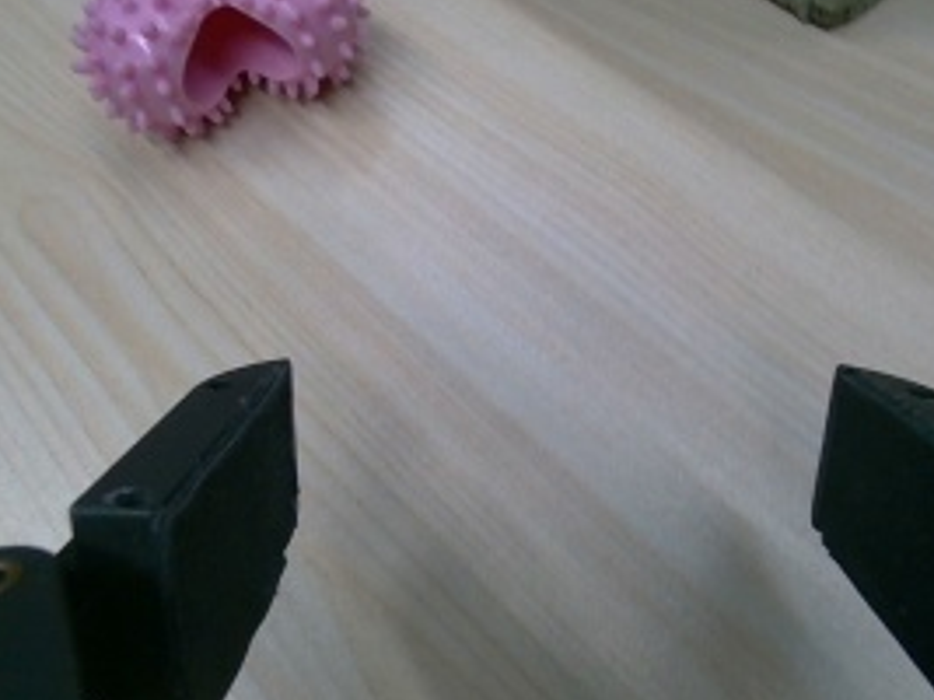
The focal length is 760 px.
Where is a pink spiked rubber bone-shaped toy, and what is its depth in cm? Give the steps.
Pixel: (232, 8)
Endpoints: (75, 33), (362, 33)
Size in the image = 362 − 75 = 287 px
Physical size ≈ 5.6 cm
Depth = focal length × physical size ÷ size in the image = 760 × 5.6 ÷ 287 = 14.8 cm
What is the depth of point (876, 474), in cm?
8.3
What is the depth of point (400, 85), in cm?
16.9
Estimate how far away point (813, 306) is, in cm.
13.6
